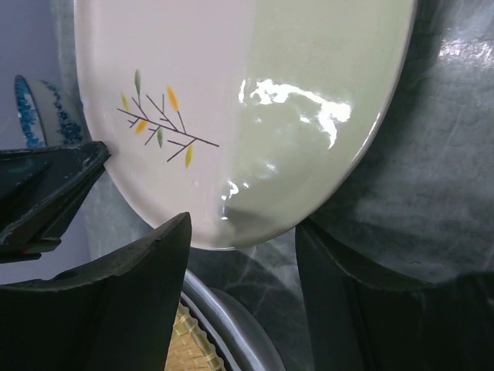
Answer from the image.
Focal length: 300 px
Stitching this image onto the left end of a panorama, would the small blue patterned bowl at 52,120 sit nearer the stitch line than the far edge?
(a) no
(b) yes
(a)
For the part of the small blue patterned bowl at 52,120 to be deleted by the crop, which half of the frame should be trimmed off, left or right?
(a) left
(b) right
(a)
